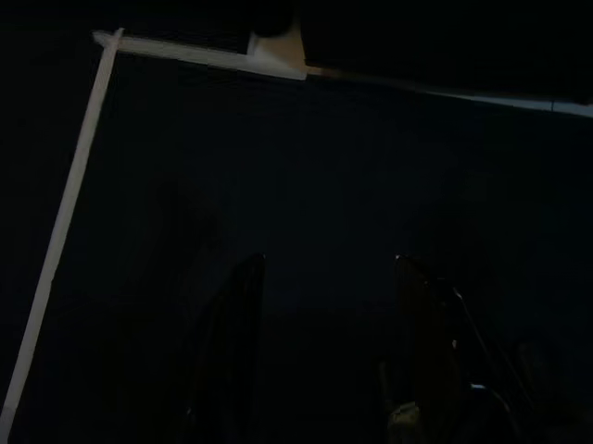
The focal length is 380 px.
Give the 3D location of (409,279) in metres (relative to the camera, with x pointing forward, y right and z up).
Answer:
(0.099, 0.029, -0.015)

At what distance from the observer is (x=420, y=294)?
0.09 m

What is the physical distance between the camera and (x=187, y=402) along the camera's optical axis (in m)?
0.06

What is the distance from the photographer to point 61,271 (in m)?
0.66

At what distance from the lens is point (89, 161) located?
68.4 cm

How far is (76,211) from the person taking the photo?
0.67m

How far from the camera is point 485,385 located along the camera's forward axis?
6.4 cm

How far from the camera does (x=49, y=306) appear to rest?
655mm

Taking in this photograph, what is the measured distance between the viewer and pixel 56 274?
66.0cm

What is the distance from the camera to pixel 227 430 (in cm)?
7.0
